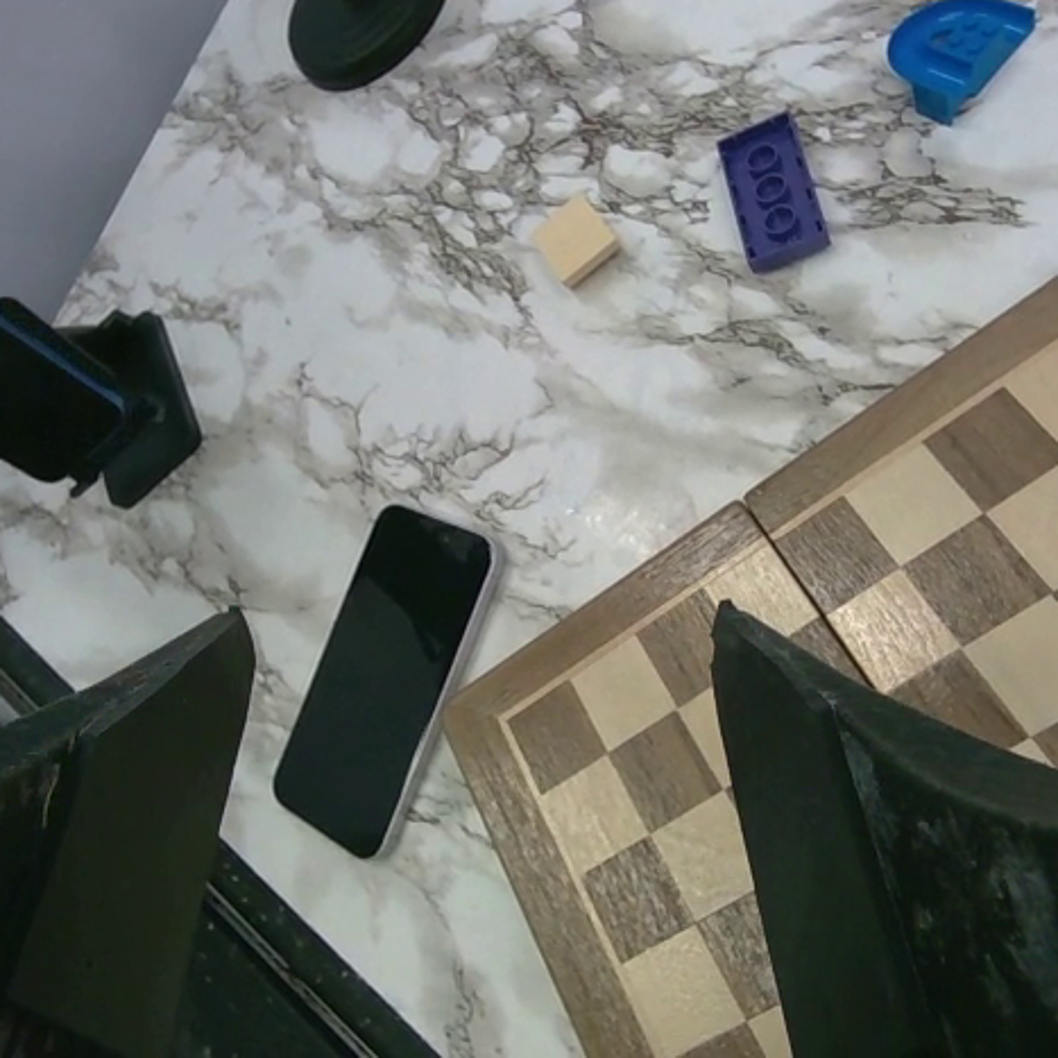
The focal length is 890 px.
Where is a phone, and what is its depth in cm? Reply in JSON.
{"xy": [406, 621], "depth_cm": 38.9}
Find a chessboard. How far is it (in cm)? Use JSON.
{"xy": [1004, 549], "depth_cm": 27.1}
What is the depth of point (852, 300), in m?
0.34
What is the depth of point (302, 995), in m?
0.38
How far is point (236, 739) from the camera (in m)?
0.14
